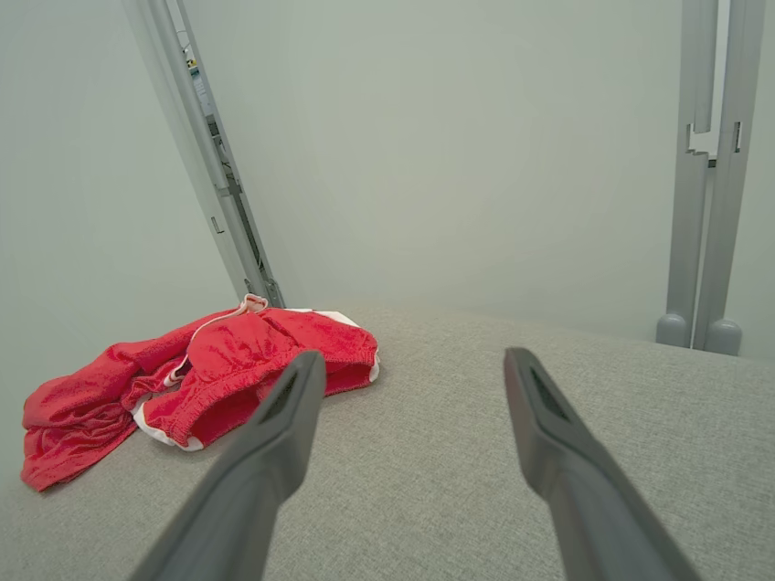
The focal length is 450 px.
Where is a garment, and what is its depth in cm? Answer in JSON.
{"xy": [82, 409], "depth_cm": 41.2}
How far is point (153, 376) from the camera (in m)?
0.432
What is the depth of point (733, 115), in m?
0.520
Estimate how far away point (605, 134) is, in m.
0.616
